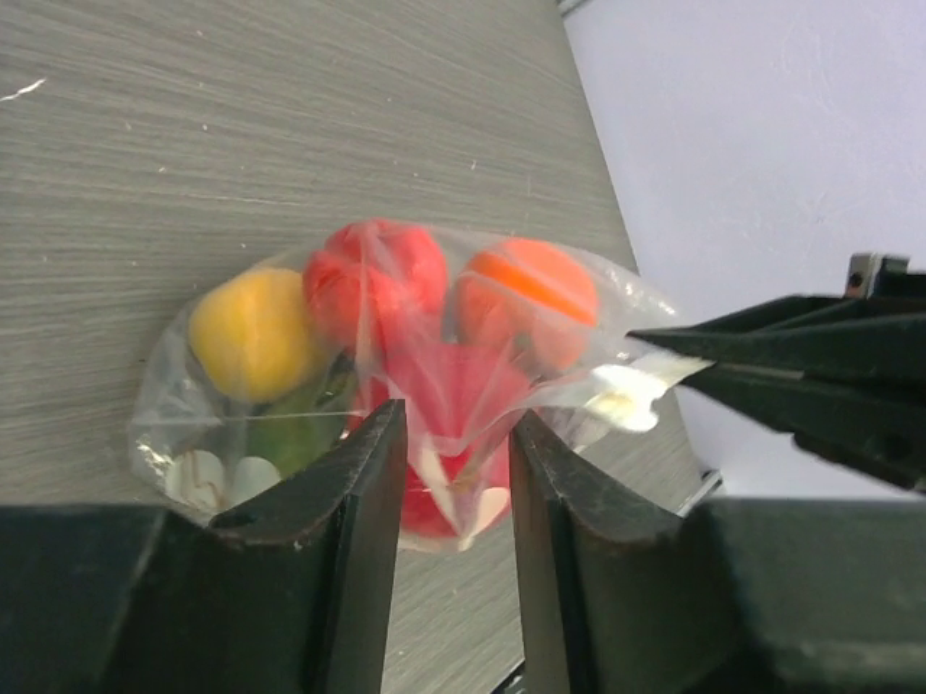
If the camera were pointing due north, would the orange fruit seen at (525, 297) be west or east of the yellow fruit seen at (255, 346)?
east
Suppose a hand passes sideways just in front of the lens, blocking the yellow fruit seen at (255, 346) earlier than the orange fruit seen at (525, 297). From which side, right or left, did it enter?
left
